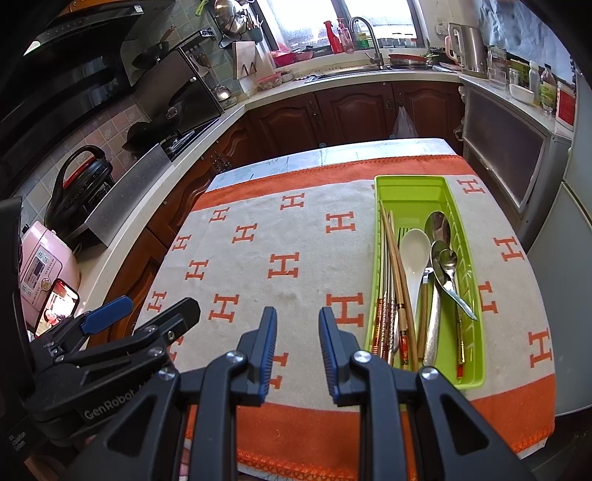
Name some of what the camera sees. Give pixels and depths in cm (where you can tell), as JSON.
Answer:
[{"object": "grey fridge", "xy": [570, 241]}, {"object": "white ceramic spoon", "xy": [414, 244], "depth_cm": 25.7}, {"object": "pink appliance", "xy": [40, 266]}, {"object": "lime green utensil tray", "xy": [411, 181], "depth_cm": 31.1}, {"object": "phone", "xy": [59, 303]}]

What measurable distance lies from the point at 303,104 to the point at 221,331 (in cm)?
103.1

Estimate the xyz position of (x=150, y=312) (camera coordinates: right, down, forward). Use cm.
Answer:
(-28.1, 11.1, 36.0)

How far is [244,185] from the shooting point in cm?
53.0

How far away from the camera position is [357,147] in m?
0.504

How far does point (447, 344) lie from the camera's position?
0.191 m

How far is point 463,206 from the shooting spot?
0.964ft

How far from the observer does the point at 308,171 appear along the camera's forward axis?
0.479m

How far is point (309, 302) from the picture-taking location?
283mm

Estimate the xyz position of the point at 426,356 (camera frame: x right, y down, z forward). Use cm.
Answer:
(13.3, 10.4, 18.8)

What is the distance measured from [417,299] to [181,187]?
0.669m

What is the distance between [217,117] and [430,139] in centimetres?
91.6

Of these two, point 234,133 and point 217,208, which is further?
point 234,133

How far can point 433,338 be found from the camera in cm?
19.7

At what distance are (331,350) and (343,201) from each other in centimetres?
33.0

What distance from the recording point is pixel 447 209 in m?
0.278

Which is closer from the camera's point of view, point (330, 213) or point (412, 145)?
point (330, 213)

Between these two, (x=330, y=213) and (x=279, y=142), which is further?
(x=279, y=142)
